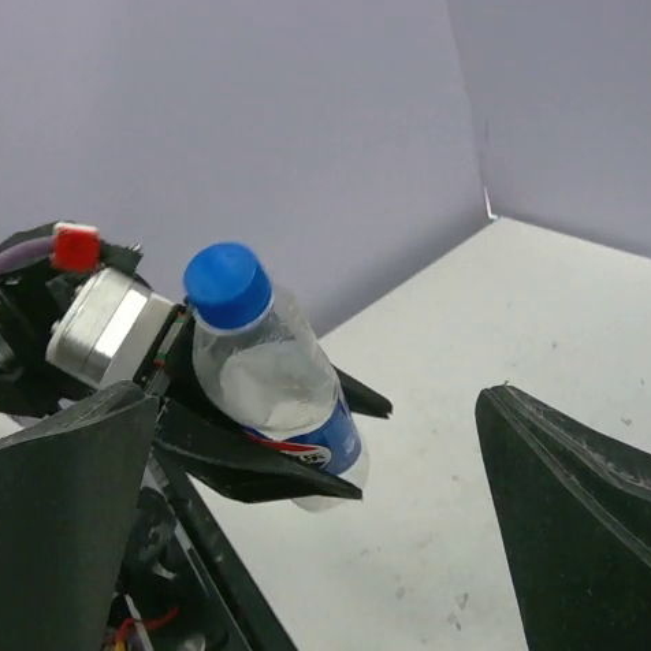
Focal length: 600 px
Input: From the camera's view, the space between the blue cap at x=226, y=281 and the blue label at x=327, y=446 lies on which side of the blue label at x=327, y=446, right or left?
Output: left
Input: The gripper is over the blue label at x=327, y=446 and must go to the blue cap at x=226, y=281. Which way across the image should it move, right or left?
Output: left
